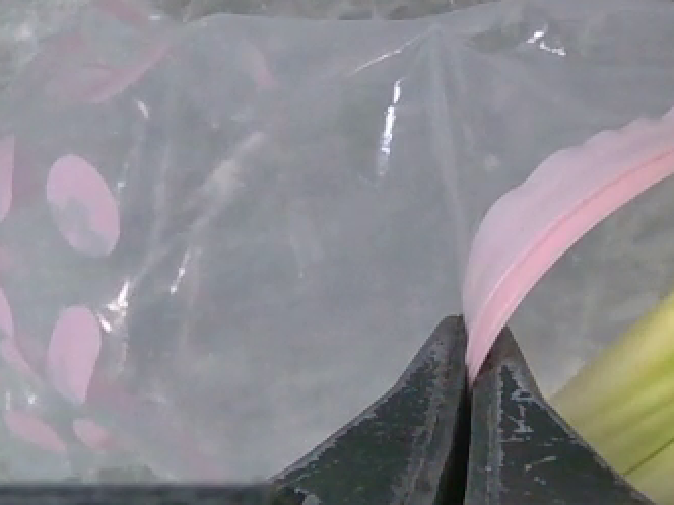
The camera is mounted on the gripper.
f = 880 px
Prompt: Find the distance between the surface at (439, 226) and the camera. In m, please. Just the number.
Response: 0.41

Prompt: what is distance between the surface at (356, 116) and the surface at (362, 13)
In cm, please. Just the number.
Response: 5

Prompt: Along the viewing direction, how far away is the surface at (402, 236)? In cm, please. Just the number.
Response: 42

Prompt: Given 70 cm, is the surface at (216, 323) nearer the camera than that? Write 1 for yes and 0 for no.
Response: 1

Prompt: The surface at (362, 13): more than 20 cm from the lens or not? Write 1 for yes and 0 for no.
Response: 1

